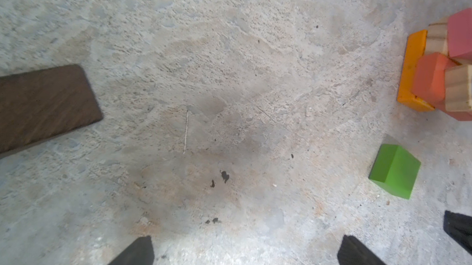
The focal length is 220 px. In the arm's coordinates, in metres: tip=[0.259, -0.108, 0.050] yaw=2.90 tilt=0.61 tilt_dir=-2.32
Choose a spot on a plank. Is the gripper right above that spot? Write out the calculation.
Plank: at (11, 113)
Spot straight below the gripper: (220, 213)
Error right in the image: about -0.097 m
Error up in the image: about 0.054 m
Image right, in the arm's axes = (cos(yaw), sin(yaw)) = (cos(2.90), sin(2.90)) = (-0.971, 0.239)
Image up, in the arm's axes = (-sin(yaw), cos(yaw)) = (-0.239, -0.971)
Move = error right * image right + error up * image up = -0.097 * (-0.971, 0.239) + 0.054 * (-0.239, -0.971) = (0.081, -0.076) m
New position = tip + move = (0.259, -0.108) + (0.081, -0.076) = (0.340, -0.184) m
Distance to move = sqrt(0.081^2 + (-0.076)^2) = 0.111 m
Lined up (within 0.02 m)? 0.111 >= 0.02, so no
